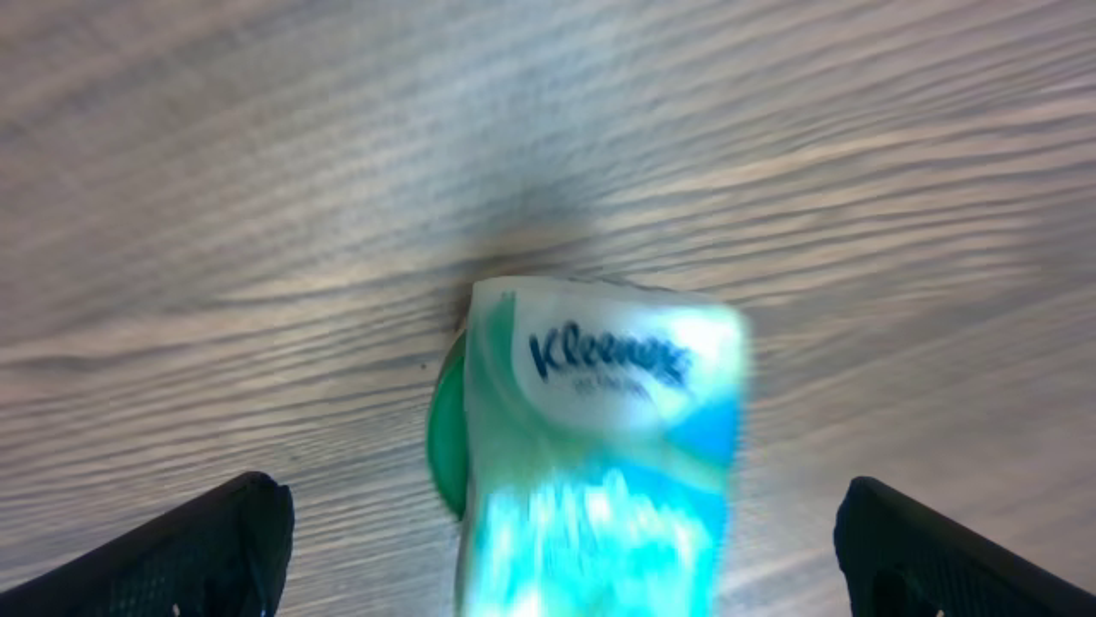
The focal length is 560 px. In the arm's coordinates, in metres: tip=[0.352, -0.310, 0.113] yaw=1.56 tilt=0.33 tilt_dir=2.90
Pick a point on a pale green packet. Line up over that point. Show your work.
Pale green packet: pixel (603, 384)
Going straight down, the gripper lands at: (541, 487)
Offset right in the image ~ 0.012 m
Offset up in the image ~ 0.020 m
Image right, in the arm's axes = (cos(yaw), sin(yaw)) = (cos(1.56), sin(1.56)) = (0.011, 1.000)
Image up, in the arm's axes = (-sin(yaw), cos(yaw)) = (-1.000, 0.011)
Move = offset right * image right + offset up * image up = 0.012 * (0.011, 1.000) + 0.020 * (-1.000, 0.011) = (-0.020, 0.012) m
Goal = tip + move = (0.352, -0.310) + (-0.020, 0.012) = (0.332, -0.298) m
Distance to move = sqrt((-0.020)**2 + 0.012**2) = 0.023 m
Lined up to begin with (within 0.02 m)? 0.023 >= 0.02, so no
